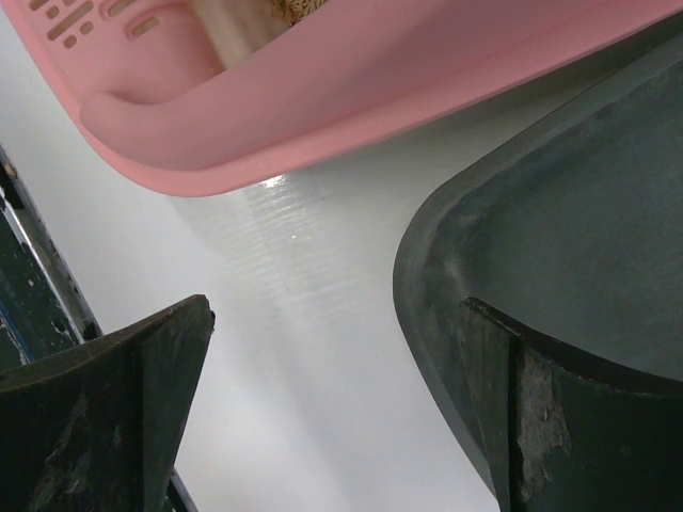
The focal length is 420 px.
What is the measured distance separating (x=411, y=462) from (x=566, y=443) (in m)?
0.243

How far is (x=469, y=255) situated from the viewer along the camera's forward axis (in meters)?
0.246

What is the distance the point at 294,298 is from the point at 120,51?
17.0 cm

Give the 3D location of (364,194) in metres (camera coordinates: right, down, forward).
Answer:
(0.009, -0.035, 0.253)

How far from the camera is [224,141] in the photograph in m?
0.160

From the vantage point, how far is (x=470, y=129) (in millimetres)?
229

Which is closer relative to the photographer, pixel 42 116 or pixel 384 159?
pixel 384 159

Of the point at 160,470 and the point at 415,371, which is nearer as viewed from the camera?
the point at 160,470

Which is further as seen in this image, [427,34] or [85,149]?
[85,149]

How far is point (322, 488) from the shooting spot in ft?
1.054

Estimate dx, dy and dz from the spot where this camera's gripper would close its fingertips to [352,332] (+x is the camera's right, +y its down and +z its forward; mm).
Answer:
(5, 36, 130)

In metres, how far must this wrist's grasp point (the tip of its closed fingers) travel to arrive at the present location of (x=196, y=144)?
0.082

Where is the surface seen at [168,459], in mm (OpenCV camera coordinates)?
(-49, 55, 111)

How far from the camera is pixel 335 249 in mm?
267

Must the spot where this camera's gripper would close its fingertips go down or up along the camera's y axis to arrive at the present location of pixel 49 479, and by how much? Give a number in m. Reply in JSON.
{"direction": "down", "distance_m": 0.020}

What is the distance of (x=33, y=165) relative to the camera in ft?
1.011

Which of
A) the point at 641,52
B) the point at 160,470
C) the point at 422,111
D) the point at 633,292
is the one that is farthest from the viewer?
the point at 633,292

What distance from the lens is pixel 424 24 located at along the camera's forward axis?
0.360 ft

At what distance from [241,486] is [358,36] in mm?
352

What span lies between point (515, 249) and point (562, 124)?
7.3cm

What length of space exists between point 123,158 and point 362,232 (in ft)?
0.443

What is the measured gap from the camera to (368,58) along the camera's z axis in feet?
0.392

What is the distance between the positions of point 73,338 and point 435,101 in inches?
13.54

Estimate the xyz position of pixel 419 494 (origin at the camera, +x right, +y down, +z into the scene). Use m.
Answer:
(0.051, 0.175, 0.301)

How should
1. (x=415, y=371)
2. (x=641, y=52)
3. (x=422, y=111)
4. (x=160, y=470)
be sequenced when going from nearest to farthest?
(x=160, y=470), (x=422, y=111), (x=641, y=52), (x=415, y=371)

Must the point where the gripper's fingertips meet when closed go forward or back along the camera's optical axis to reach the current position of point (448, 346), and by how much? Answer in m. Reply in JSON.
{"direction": "forward", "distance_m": 0.083}

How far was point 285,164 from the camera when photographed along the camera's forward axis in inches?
6.86
